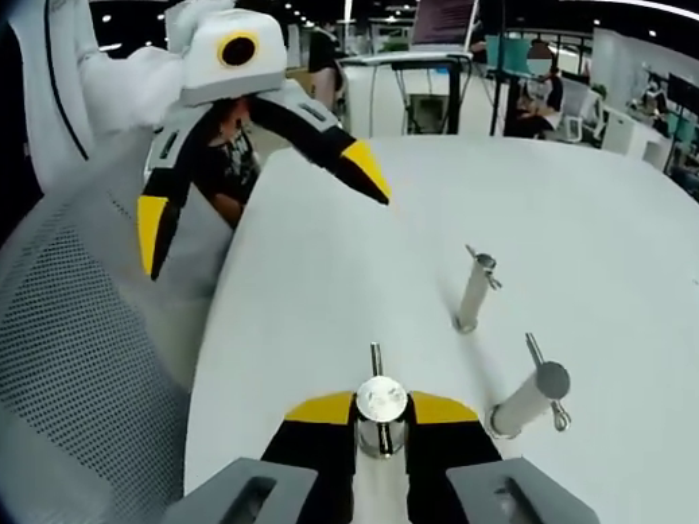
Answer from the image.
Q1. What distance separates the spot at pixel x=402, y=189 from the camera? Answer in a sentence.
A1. In camera coordinates, the spot at pixel x=402, y=189 has a depth of 1 ft.

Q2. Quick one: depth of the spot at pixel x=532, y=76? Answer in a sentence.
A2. The camera sees the spot at pixel x=532, y=76 at a depth of 4 ft.

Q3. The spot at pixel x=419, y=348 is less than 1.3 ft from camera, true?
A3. yep

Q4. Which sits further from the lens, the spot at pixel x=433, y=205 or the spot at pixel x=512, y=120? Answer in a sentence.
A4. Of the spot at pixel x=512, y=120 and the spot at pixel x=433, y=205, the one farther from the camera is the spot at pixel x=512, y=120.

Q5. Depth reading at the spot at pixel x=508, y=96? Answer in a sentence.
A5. From where the picture was taken, the spot at pixel x=508, y=96 is about 5 ft away.

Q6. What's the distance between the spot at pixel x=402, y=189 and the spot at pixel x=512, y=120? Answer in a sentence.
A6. The spot at pixel x=402, y=189 and the spot at pixel x=512, y=120 sit about 7 ft from each other.

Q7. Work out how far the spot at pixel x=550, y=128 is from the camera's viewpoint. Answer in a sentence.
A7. The spot at pixel x=550, y=128 appears at a camera distance of 6 ft.

